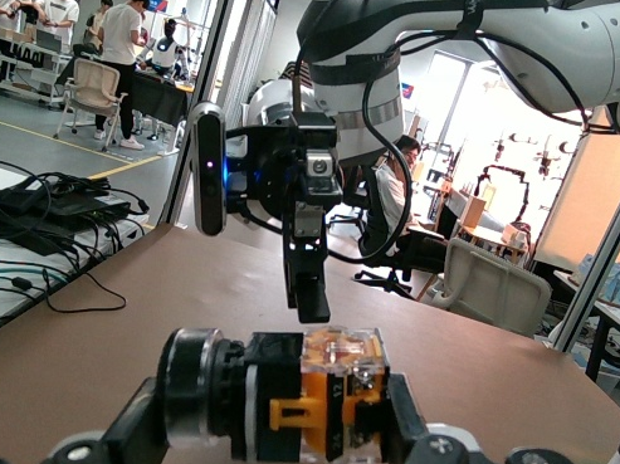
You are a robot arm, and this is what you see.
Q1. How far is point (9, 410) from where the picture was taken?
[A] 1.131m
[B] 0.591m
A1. B

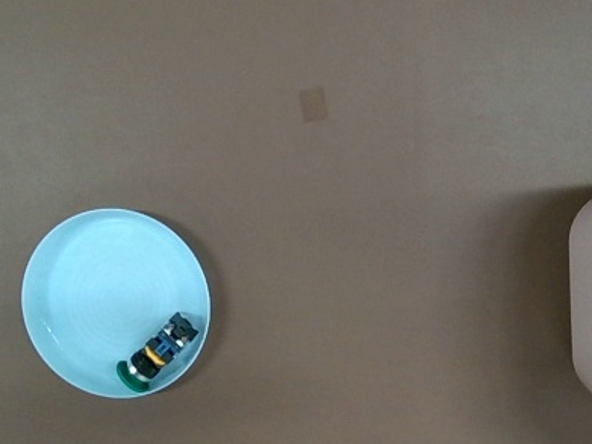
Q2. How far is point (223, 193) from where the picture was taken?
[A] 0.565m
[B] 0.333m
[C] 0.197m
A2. A

